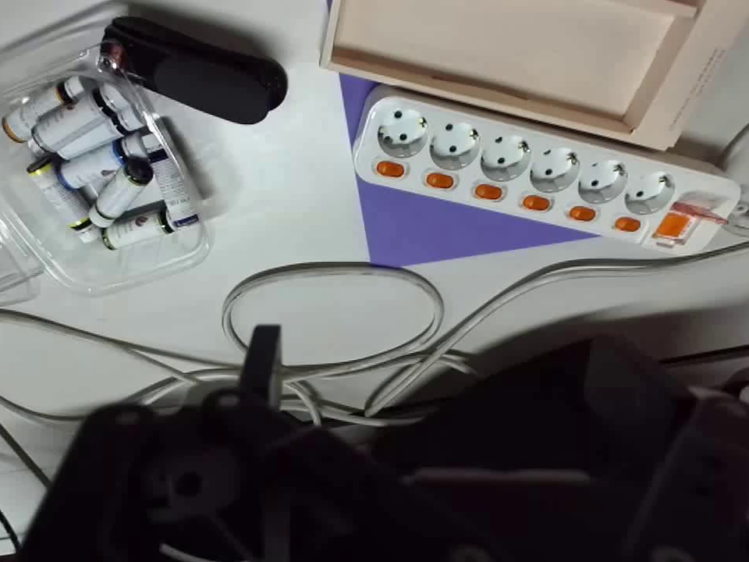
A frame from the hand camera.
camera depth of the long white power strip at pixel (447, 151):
0.47 meters
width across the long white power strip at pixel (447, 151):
0.08 meters
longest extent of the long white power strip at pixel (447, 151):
0.32 meters
